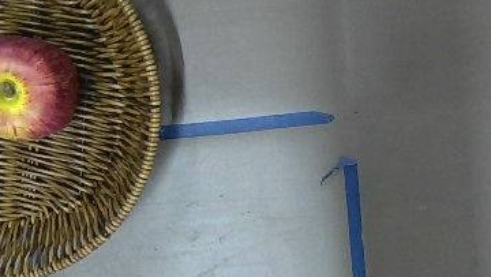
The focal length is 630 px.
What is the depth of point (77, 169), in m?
0.449
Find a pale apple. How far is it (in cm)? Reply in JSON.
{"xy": [17, 83], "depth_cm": 37.6}
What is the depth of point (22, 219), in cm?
45.6
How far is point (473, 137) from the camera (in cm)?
45.0
